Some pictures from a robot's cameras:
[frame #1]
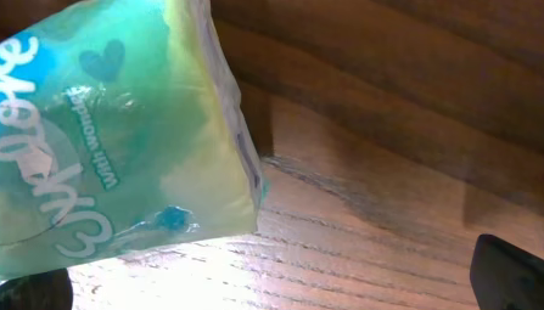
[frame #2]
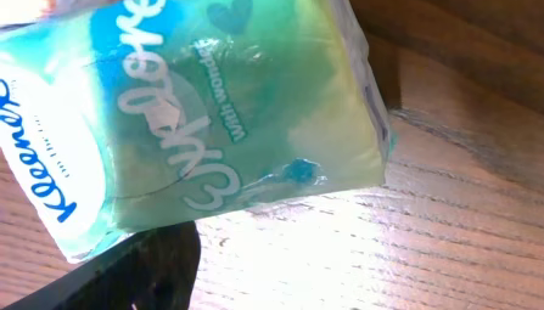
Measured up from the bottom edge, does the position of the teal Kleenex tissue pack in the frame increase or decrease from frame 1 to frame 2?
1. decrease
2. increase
2. increase
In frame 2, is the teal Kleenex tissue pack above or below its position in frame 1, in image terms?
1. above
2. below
1. above
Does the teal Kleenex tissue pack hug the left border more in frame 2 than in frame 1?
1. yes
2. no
2. no
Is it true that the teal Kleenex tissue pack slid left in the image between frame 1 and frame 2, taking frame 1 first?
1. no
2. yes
1. no
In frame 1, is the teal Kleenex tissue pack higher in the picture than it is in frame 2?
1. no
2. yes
1. no
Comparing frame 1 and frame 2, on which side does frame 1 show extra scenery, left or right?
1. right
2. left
1. right
